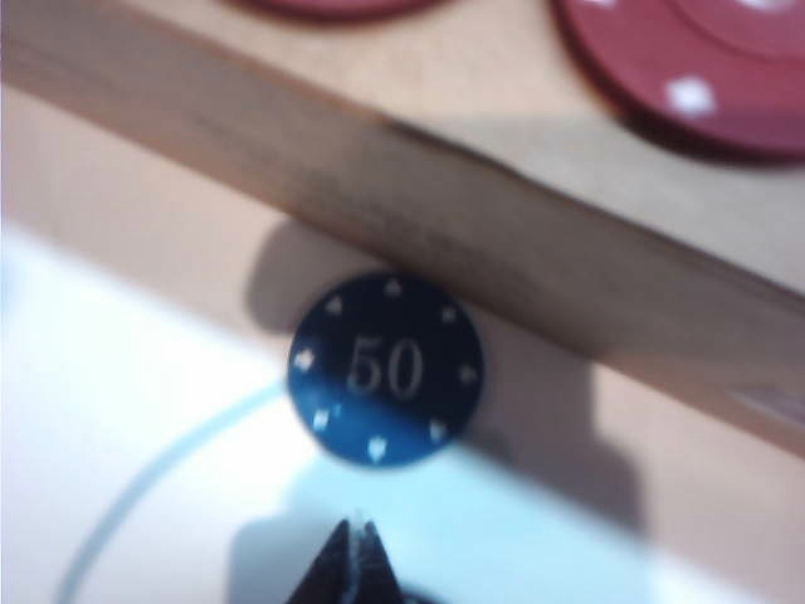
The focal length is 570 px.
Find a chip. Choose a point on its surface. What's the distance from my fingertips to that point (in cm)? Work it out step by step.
Where the fingertips would meet: at (356, 523), depth ≈ 9.6 cm
Chip: at (386, 359), depth ≈ 11.5 cm
Ahead = object depth − fingertip depth = 11.5 − 9.6 = 1.9 cm
Right of the fingertips ≈ 0.4 cm
Down from the fingertips ≈ -2.5 cm
Distance = √(ahead² + right² + down²) = √(1.9² + 0.4² + (-2.5)²) = 3.2 cm
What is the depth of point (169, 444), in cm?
11.8
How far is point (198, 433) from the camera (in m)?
0.118
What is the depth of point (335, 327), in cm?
11.6
